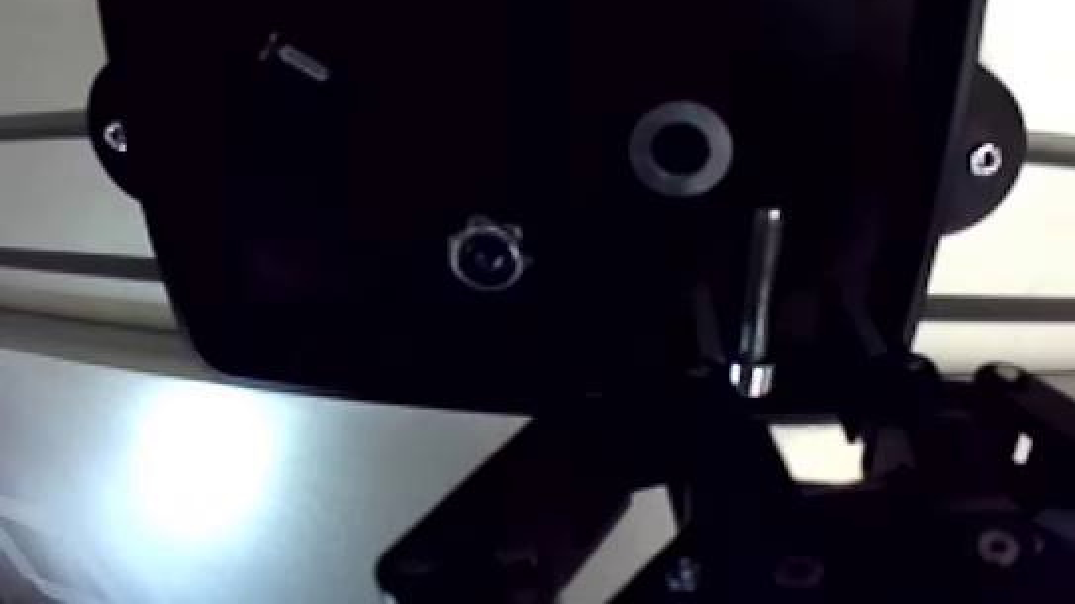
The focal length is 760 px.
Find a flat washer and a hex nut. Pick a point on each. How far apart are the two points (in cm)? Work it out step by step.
Flat washer: at (680, 147), depth ~ 17.0 cm
Hex nut: at (488, 252), depth ~ 17.9 cm
Difference across the image ~ 5.1 cm
Depth difference = 17.9 - 17.0 = 0.9 cm
Straight-line distance = sqrt(difference across the image**2 + depth difference**2) = sqrt(5.1**2 + 0.9**2) = 5.2 cm
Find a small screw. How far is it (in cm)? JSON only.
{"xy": [293, 54], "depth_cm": 15.7}
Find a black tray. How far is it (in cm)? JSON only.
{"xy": [396, 98], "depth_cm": 16.4}
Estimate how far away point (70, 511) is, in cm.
26.0
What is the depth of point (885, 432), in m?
0.129
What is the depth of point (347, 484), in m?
0.230
